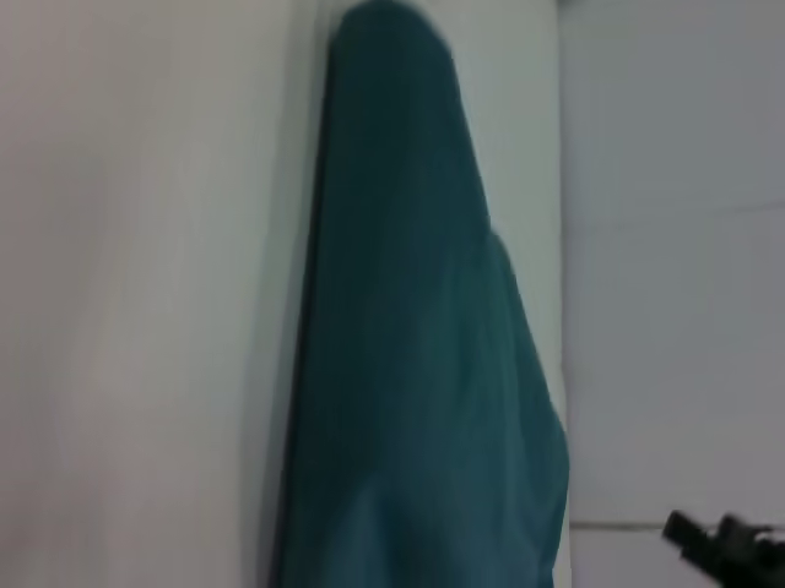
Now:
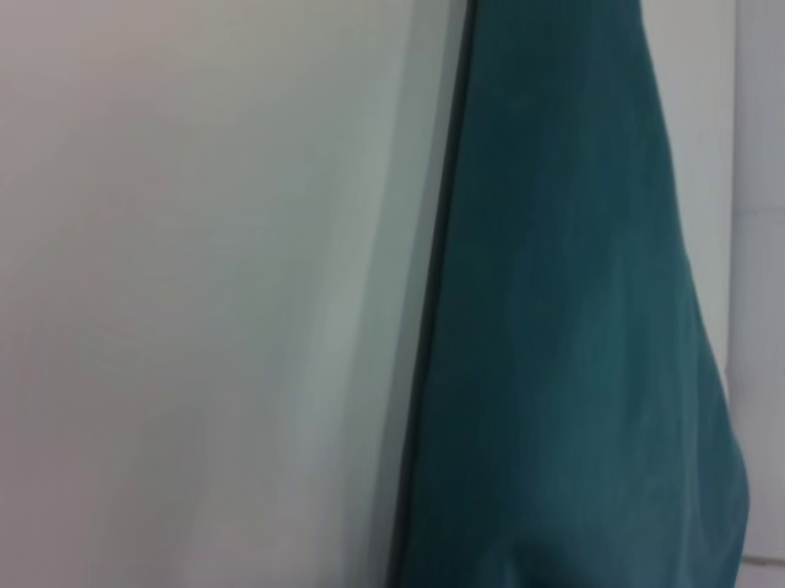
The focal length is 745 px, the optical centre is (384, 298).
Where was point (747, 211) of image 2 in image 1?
[573, 231]
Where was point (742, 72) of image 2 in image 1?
[566, 109]
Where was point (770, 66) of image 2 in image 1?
[589, 104]
